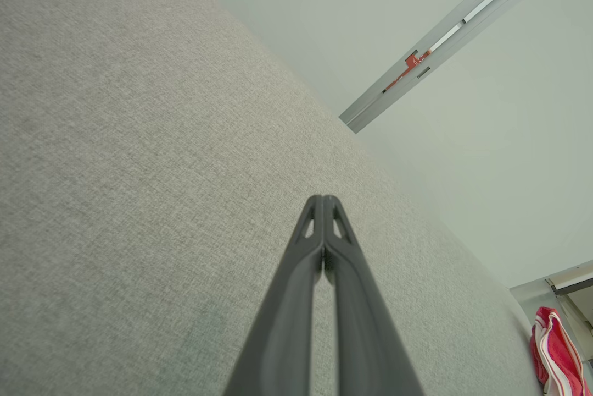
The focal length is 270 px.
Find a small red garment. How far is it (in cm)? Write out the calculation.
Pixel: (556, 351)
Edges: (533, 361), (576, 348)
Size in the image = √((576 - 533)² + (361 - 348)²) = 45 px
Actual size ≈ 7.6 cm
Depth = focal length · actual size / size in the image = 270 · 7.6 / 45 = 45.6 cm
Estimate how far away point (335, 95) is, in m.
0.73
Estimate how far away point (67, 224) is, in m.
0.12
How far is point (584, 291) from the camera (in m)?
3.27
